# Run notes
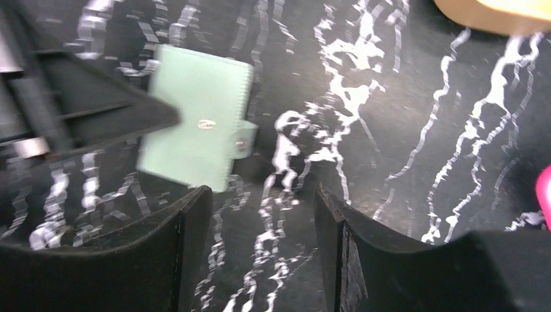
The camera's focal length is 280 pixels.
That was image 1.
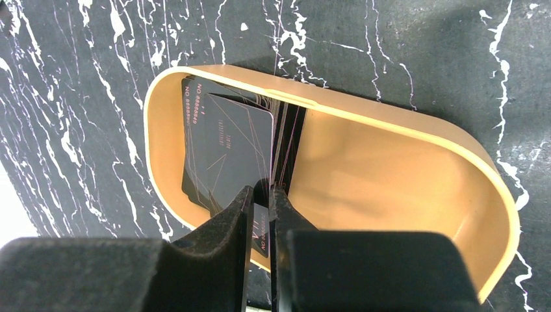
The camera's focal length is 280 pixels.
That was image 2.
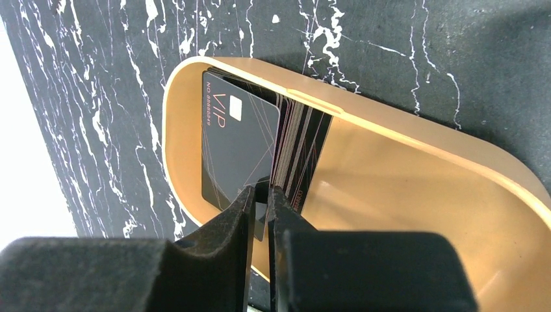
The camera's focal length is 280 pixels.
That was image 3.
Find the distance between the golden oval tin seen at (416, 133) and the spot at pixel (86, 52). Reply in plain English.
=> A string stretched from the golden oval tin seen at (416, 133) to the spot at pixel (86, 52) would measure 34.6 cm.
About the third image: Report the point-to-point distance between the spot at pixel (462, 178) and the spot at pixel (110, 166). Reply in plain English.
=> A string stretched from the spot at pixel (462, 178) to the spot at pixel (110, 166) would measure 36.8 cm.
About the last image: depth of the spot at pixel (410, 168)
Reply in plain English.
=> By my estimate, the spot at pixel (410, 168) is 13.0 cm from the camera.
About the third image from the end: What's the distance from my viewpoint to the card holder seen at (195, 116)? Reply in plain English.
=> By my estimate, the card holder seen at (195, 116) is 22.3 cm from the camera.
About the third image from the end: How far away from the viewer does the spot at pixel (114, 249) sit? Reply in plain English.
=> The distance from the camera to the spot at pixel (114, 249) comes out to 6.3 cm.
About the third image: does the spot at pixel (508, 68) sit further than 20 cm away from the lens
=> no
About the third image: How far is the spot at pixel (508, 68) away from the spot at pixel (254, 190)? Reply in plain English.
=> The distance from the spot at pixel (508, 68) to the spot at pixel (254, 190) is 11.5 cm.
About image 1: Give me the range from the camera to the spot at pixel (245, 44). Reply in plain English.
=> Seen from the camera, the spot at pixel (245, 44) lies at a depth of 22.1 cm.
